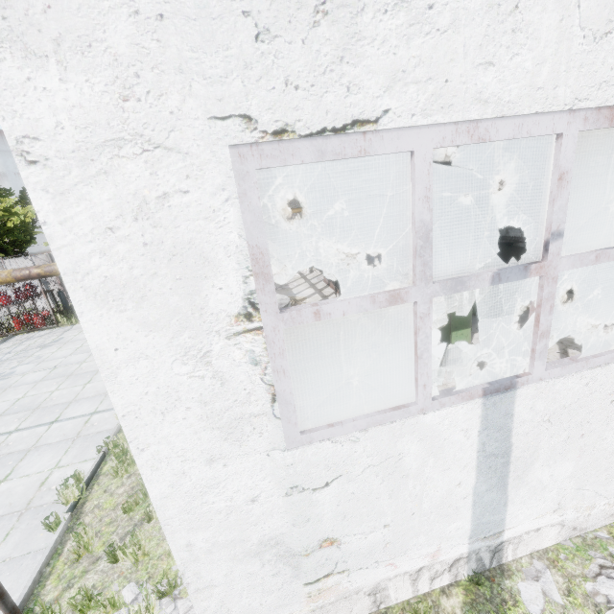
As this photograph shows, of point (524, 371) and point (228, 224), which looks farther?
point (524, 371)

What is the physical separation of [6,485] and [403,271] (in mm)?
11087

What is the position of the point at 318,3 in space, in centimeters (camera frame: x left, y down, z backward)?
(-7, -182, -184)

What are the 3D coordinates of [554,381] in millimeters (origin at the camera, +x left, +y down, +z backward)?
(-2616, 784, -3238)

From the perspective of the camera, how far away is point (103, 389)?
385 inches

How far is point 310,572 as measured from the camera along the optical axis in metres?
3.30

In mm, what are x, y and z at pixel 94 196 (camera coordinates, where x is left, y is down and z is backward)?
(1308, -682, -1890)

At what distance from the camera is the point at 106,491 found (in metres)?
5.98

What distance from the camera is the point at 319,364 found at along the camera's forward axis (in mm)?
9344

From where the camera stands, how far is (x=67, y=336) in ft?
50.5

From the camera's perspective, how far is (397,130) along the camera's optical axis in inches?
86.3

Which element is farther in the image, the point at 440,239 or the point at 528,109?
the point at 440,239

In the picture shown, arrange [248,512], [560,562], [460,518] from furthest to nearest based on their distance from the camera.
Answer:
[560,562]
[460,518]
[248,512]

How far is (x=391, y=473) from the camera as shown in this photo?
3.12 meters

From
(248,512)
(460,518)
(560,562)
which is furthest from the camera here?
(560,562)

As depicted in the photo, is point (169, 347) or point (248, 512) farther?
point (248, 512)

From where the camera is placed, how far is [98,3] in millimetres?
1640

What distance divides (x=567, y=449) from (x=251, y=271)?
4.21 m

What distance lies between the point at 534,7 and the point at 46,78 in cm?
313

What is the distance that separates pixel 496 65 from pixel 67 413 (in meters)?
11.6

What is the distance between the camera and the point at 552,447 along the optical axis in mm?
3551

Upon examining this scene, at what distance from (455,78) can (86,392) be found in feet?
38.9

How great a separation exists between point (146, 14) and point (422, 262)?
2.38 meters
